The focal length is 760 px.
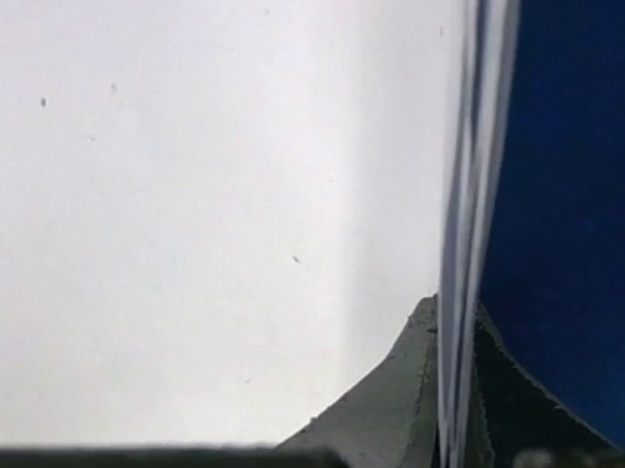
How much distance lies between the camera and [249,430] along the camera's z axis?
6.83 inches

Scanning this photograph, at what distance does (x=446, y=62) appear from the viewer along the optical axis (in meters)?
0.13

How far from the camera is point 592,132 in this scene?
5.12 inches

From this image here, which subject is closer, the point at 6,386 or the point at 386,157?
the point at 386,157

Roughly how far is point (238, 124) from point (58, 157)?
4.3cm

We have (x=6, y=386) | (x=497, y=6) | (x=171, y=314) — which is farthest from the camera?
(x=6, y=386)

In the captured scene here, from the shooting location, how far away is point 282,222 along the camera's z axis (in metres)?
0.16

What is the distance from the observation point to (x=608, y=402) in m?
0.14

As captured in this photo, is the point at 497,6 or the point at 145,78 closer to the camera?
the point at 497,6

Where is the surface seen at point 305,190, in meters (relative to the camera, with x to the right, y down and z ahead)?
(-0.001, -0.008, 0.151)

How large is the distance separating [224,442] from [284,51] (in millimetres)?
88

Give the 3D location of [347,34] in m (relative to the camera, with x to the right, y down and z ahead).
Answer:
(0.007, -0.036, 0.139)

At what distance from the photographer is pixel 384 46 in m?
0.14

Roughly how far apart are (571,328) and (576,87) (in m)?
0.05

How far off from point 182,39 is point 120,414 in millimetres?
88

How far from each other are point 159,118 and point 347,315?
0.179ft

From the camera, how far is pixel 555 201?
13.6 cm

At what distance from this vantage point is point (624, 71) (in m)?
0.12

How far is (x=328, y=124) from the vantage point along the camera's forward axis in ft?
0.48

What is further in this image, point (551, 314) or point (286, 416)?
point (286, 416)

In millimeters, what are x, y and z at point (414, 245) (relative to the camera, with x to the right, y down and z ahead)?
(20, 2, 145)

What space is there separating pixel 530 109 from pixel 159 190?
0.08m

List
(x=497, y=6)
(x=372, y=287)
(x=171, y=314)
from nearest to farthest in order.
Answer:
1. (x=497, y=6)
2. (x=372, y=287)
3. (x=171, y=314)
